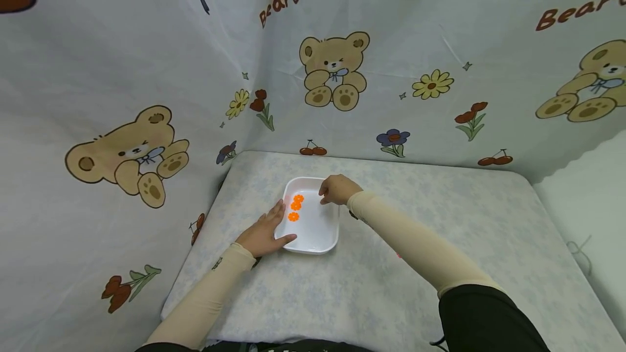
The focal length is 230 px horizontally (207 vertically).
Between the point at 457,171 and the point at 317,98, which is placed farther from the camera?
the point at 457,171

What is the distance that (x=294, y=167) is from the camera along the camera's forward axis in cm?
82.1

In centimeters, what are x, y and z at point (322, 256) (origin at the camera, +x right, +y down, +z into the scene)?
(3.1, 23.5, 60.2)

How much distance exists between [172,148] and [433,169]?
782 mm

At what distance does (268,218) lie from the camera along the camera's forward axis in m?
0.590

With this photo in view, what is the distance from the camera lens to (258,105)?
0.714m

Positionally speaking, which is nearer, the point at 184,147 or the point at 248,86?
the point at 184,147

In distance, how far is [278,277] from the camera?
1.873 ft

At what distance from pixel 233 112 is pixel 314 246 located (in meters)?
0.421

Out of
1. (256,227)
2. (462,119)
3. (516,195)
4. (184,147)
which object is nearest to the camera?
(184,147)

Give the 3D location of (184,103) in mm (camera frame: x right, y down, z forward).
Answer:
(-219, -140, 398)

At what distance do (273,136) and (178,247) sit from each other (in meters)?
0.459

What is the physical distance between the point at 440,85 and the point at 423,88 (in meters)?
0.036

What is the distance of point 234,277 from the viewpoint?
0.474 metres

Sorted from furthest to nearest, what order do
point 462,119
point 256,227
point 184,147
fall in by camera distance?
1. point 462,119
2. point 256,227
3. point 184,147

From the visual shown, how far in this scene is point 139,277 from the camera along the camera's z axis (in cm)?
42.5

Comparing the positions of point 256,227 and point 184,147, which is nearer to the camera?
point 184,147

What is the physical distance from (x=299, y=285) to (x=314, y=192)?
11.81 inches

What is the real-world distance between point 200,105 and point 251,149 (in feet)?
1.406

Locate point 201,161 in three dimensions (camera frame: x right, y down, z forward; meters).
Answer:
(-0.282, -0.043, 0.597)

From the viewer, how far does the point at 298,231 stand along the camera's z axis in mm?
632

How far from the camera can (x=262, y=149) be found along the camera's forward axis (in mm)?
860

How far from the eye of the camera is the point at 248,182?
773mm
